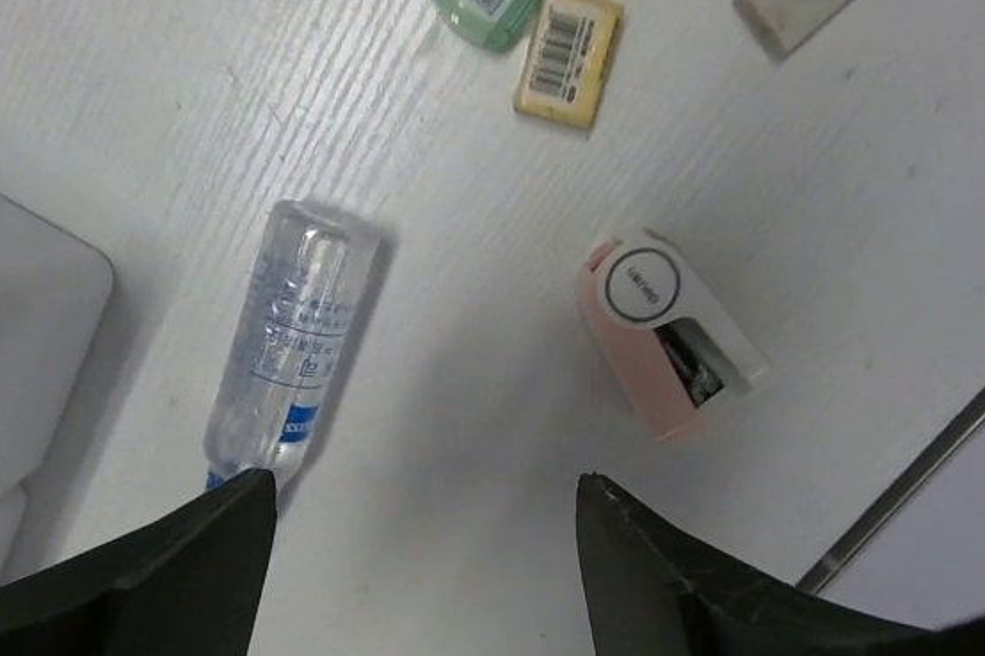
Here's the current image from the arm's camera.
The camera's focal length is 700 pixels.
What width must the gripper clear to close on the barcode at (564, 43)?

Around 1.2cm.

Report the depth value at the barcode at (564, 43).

Around 18.8cm.

